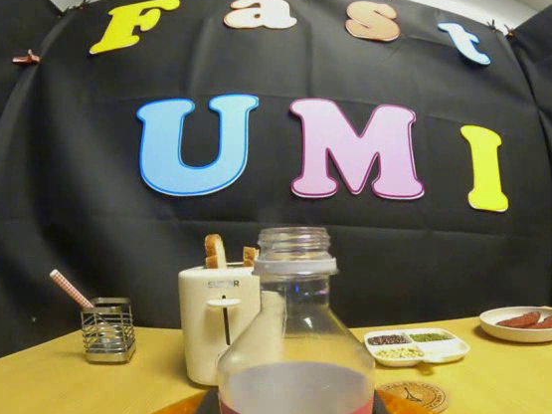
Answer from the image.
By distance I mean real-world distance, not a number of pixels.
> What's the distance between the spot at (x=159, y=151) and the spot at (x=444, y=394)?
Approx. 77.4 cm.
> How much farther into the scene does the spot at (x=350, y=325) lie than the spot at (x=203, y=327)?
Approx. 35.6 cm.
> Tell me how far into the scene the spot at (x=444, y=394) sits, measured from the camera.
Approx. 25.2 cm.
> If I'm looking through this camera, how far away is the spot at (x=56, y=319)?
Approx. 63.2 cm.
